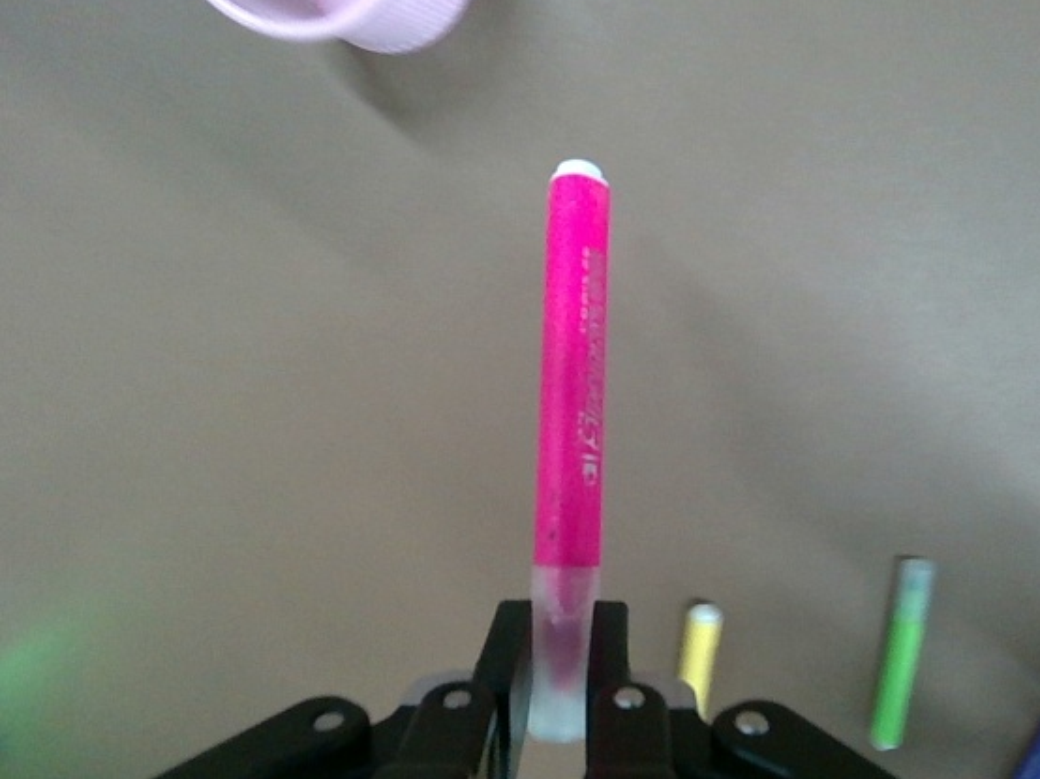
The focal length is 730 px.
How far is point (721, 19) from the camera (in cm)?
32.0
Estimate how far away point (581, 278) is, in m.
0.163
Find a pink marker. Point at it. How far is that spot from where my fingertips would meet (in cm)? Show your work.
Where the fingertips would meet: pixel (560, 673), depth ≈ 16.4 cm
Pink marker: pixel (565, 582), depth ≈ 15.4 cm
Ahead = object depth − fingertip depth = 15.4 − 16.4 = -1.0 cm
Right of the fingertips ≈ 0.2 cm
Down from the fingertips ≈ -2.3 cm
Distance = √(ahead² + right² + down²) = √((-1.0)² + 0.2² + (-2.3)²) = 2.5 cm
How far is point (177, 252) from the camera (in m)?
0.374
